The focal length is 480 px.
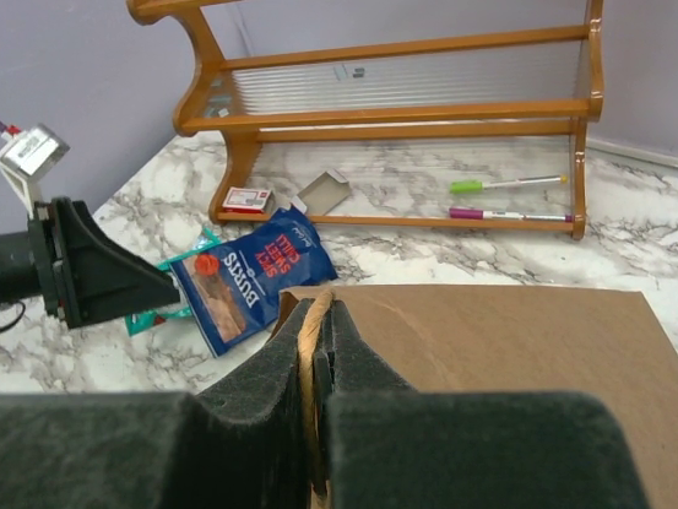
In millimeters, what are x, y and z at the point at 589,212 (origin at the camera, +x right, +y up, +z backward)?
(298, 50, -569)

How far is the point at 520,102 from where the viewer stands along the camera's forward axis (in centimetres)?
48.1

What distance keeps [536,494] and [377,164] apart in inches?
27.36

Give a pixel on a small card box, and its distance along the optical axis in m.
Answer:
(245, 200), 0.701 m

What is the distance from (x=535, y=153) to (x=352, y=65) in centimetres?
26.9

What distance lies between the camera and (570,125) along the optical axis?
0.620 m

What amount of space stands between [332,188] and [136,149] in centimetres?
42.1

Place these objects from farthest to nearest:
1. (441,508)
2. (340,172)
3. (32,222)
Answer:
(340,172), (32,222), (441,508)

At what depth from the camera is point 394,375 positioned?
0.285ft

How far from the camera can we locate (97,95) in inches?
31.10

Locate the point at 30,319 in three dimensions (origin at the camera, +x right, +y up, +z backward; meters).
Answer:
(-0.459, -0.096, -0.714)

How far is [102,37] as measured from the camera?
76.2 cm

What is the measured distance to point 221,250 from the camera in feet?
2.069

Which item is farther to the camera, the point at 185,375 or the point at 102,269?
the point at 185,375

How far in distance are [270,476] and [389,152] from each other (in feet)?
2.264

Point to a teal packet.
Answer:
(144, 317)

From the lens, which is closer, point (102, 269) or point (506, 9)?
point (102, 269)

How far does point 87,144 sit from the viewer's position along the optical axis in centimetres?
80.7

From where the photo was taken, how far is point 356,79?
0.586 m
